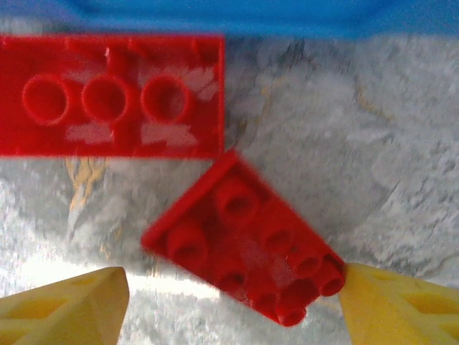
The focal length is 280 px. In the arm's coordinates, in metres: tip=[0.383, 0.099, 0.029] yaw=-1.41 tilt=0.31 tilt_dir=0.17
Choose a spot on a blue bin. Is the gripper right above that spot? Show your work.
Blue bin: pixel (310, 18)
Spot straight below the gripper: (233, 279)
Gap right in the picture ≈ 0.019 m
Gap up in the picture ≈ 0.074 m
Picture right, in the arm's axes = (cos(yaw), sin(yaw)) = (cos(-1.41), sin(-1.41)) = (0.160, -0.987)
Picture up, in the arm's axes = (-sin(yaw), cos(yaw)) = (0.987, 0.160)
Move = gap right · picture right + gap up · picture up = 0.019 · (0.160, -0.987) + 0.074 · (0.987, 0.160) = (0.076, -0.007) m
Goal = tip + move = (0.383, 0.099) + (0.076, -0.007) = (0.459, 0.092) m
Length of the move = √(0.076² + (-0.007)²) = 0.076 m
Lined up (within 0.02 m)? 0.076 ≥ 0.02, so no
